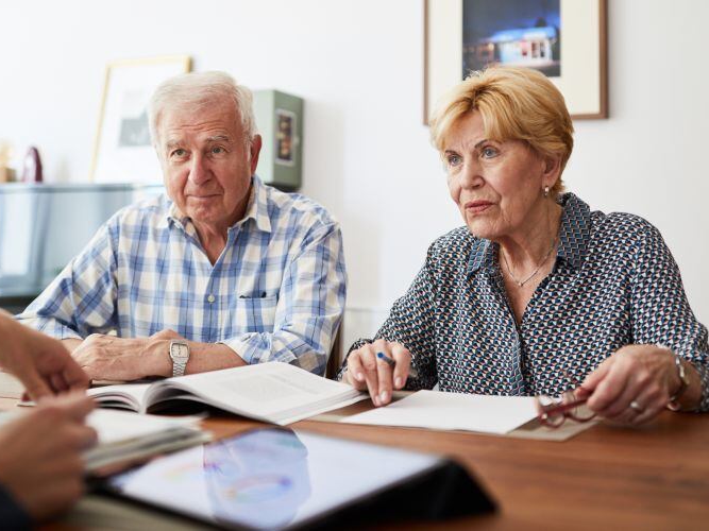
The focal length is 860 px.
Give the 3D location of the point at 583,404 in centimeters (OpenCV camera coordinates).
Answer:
(28, 17, 107)

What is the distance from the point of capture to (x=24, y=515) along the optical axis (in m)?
0.56

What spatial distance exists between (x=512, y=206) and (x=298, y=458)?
0.94 metres

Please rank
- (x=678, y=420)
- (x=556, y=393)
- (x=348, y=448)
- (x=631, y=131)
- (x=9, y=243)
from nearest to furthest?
(x=348, y=448)
(x=678, y=420)
(x=556, y=393)
(x=631, y=131)
(x=9, y=243)

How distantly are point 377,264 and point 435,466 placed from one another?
2.51m

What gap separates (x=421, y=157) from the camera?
311 cm

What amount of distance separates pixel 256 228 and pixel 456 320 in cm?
54

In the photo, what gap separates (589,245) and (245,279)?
2.46ft

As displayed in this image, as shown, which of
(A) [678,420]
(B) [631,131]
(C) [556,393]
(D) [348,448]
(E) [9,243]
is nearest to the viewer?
(D) [348,448]

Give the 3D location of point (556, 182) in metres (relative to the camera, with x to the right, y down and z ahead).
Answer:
(0.39, -0.16, 1.69)

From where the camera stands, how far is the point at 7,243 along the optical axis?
3.44m

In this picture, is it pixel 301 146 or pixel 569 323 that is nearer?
pixel 569 323

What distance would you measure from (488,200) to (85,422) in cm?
96

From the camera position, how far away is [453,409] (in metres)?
1.17

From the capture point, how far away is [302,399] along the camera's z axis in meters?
1.20

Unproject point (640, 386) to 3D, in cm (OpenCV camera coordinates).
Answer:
(35, 15, 105)

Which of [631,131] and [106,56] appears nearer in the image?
[631,131]

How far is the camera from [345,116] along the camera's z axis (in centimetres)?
322

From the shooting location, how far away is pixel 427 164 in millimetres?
3101

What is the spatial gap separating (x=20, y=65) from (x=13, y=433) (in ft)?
12.0

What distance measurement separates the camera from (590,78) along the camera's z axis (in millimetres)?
2846

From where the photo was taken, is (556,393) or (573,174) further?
(573,174)

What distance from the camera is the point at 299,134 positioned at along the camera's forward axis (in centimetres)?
326
